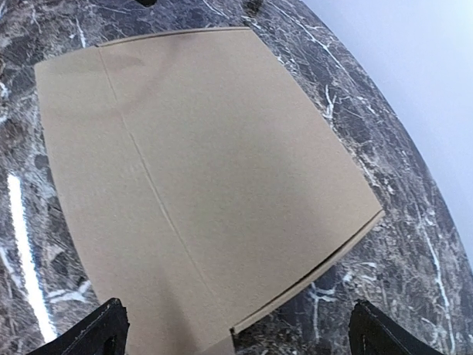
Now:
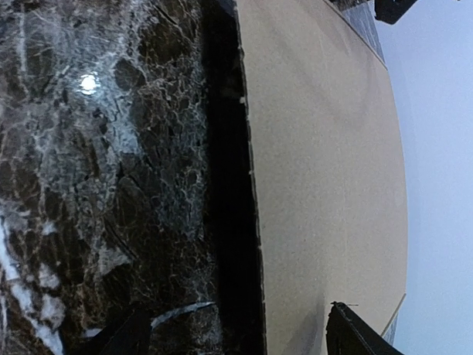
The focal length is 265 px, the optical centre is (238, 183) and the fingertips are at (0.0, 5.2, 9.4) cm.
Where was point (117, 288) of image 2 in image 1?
[59, 266]
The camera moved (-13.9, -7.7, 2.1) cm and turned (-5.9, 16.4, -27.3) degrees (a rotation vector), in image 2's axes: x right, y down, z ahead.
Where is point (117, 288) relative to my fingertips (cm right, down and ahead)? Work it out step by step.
Same point in image 1: (59, 266)
Lens distortion: too large to triangulate
Depth by eye ~ 10.1 cm
Right of the camera ~ -5.3 cm
Down from the camera ~ 4.6 cm
Offset = (right, down, depth) - fingertips = (-5.3, 4.6, 10.1) - (0.0, 5.2, 9.4) = (-5.3, -0.6, 0.7) cm
Between the fingers? no
